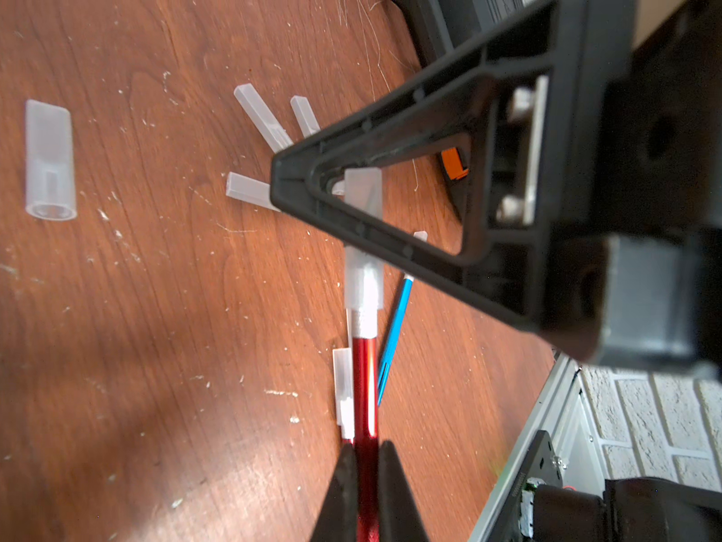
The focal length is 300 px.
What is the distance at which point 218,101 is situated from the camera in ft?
0.56

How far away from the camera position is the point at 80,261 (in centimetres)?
11.9

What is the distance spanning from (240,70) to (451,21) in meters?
0.23

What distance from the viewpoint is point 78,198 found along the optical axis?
0.404 feet

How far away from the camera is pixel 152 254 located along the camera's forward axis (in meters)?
0.14

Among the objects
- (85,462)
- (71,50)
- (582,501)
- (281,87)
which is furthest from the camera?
(582,501)

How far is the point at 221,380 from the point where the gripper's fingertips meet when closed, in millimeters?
84

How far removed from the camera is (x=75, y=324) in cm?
11.4

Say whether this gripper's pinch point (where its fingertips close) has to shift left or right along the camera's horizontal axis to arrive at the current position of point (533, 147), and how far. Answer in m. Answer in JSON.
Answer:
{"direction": "right", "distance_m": 0.037}

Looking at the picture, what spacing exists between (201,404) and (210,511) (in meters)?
0.04

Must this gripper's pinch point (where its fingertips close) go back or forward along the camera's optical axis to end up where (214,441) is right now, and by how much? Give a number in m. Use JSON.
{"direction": "forward", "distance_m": 0.041}

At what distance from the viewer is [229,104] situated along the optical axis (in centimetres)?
17.7

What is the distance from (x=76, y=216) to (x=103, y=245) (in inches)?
0.51

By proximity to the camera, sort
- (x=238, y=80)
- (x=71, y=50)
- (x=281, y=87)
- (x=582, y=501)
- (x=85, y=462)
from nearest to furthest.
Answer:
(x=85, y=462) → (x=71, y=50) → (x=238, y=80) → (x=281, y=87) → (x=582, y=501)

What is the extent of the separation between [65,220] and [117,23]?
0.09m

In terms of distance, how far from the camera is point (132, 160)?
0.14 meters

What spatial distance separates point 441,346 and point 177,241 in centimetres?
21.7

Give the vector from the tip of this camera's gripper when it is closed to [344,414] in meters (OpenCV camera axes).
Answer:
(-0.012, 0.026, 0.083)

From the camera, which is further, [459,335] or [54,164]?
[459,335]

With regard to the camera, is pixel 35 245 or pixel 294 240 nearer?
pixel 35 245

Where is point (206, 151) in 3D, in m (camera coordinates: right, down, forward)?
(-0.080, -0.058, 0.161)

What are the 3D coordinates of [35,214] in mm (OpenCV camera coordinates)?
(-115, -19, 111)

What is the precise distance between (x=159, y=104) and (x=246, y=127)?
4.3 cm

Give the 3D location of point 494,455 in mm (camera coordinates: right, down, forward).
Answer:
(134, 173, 298)

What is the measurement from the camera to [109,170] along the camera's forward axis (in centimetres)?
13.2

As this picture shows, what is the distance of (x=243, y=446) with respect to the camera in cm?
14.3

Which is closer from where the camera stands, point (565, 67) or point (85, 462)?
point (565, 67)
